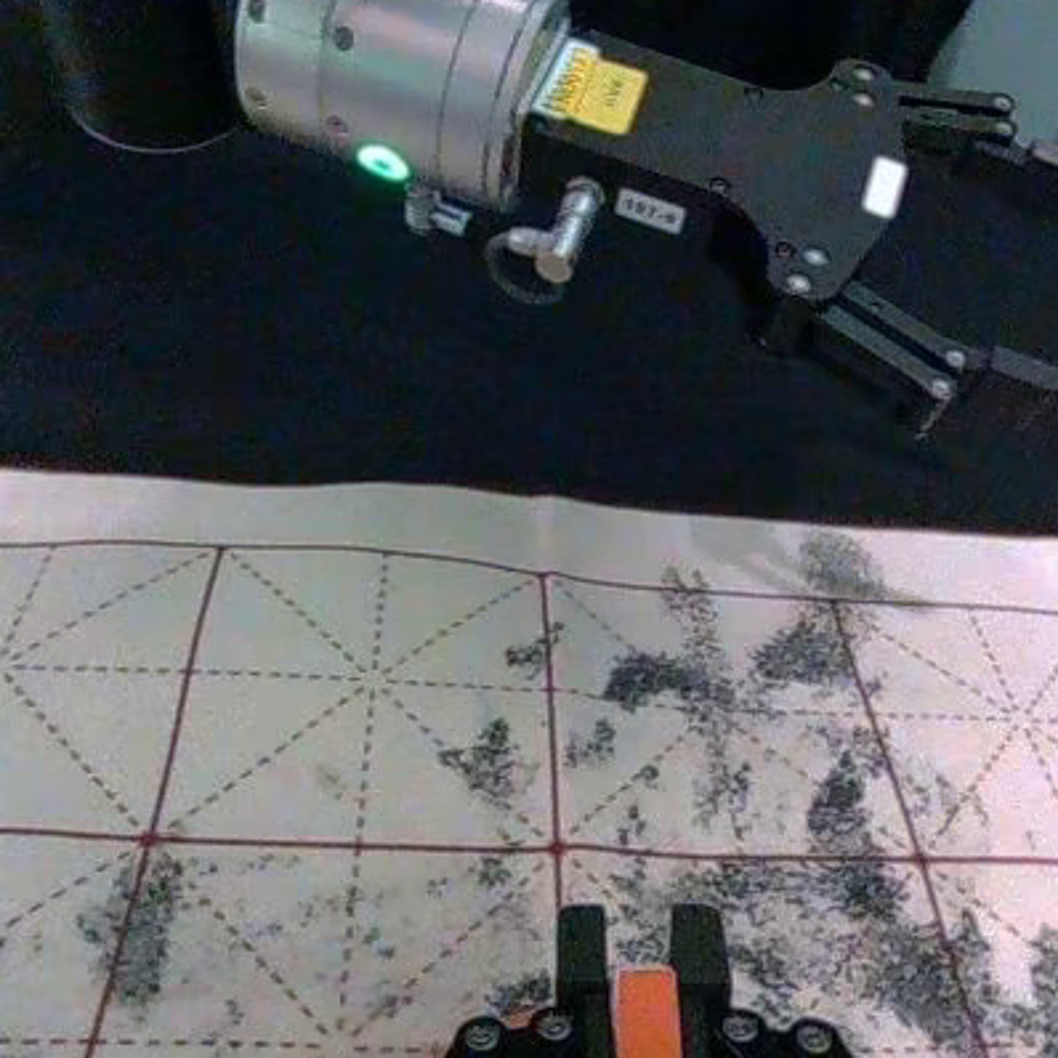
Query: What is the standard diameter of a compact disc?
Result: A standard compact disc is 12 centimetres across.
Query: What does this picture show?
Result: A silver and black robot arm with a gripper lies over a dark surface, beside a pale sheet printed with a red grid and dashed lines and covered in dark smudges, with another black gripper and something orange at the bottom edge.
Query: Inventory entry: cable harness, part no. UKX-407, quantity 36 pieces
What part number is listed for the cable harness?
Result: The cable harness is listed as part number UKX-407.
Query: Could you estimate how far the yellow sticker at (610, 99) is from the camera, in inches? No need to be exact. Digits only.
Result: 11
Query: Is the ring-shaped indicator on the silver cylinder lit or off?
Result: The ring-shaped indicator is lit, glowing green.
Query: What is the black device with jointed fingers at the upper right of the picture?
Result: A robot gripper
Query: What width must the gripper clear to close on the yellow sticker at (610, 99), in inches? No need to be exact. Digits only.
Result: 1
